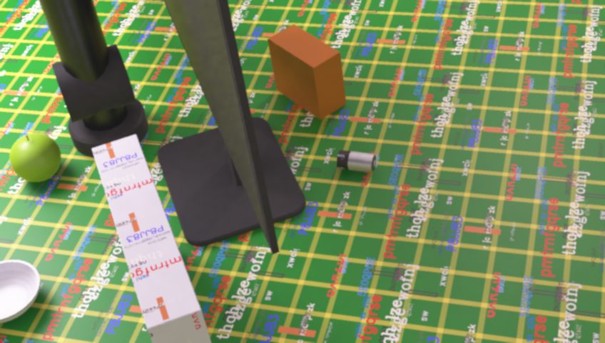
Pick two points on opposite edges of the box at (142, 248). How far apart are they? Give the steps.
Actual size ≈ 5.3 cm
Opposite edges: (124, 254), (174, 238)
Size in pixels = sqrt((174 - 124)^2 + (254 - 238)^2) = 52 px
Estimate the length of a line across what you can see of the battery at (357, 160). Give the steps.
Actual size ≈ 5.4 cm
Opposite edges: (336, 158), (375, 163)
Size in pixels = sqrt((375 - 336)^2 + (163 - 158)^2) = 39 px
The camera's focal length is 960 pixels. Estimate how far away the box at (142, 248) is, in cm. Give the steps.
Depth = focal length * actual size / size in pixels = 960 * 5.3 / 52 = 97.8 cm
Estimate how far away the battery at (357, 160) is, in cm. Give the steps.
Depth = focal length * actual size / size in pixels = 960 * 5.4 / 39 = 132.9 cm
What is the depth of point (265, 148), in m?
1.384
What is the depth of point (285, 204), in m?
1.296
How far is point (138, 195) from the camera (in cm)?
106.1
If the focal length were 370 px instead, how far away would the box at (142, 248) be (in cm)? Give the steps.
Depth = focal length * actual size / size in pixels = 370 * 5.3 / 52 = 37.7 cm
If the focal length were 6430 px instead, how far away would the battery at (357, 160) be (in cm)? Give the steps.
Depth = focal length * actual size / size in pixels = 6430 * 5.4 / 39 = 890.3 cm
